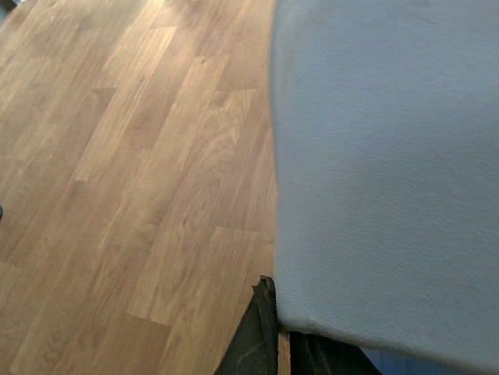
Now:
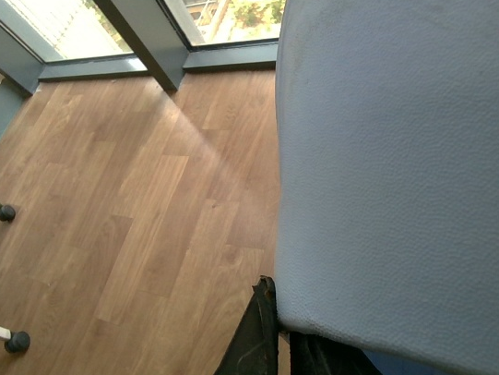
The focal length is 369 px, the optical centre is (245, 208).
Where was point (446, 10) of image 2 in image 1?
moved
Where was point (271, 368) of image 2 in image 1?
on the gripper
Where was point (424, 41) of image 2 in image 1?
moved
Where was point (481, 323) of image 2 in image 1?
on the gripper
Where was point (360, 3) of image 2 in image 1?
moved
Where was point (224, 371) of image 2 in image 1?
on the gripper
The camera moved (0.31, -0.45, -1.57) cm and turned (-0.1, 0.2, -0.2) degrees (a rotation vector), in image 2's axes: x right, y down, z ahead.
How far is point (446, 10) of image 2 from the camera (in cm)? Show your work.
Match in image 1: it moved, so can't triangulate
Estimated depth ≈ 6.6 cm
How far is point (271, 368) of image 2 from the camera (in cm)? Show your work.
Match in image 1: it moves with the camera, so can't triangulate
Estimated depth ≈ 6.5 cm
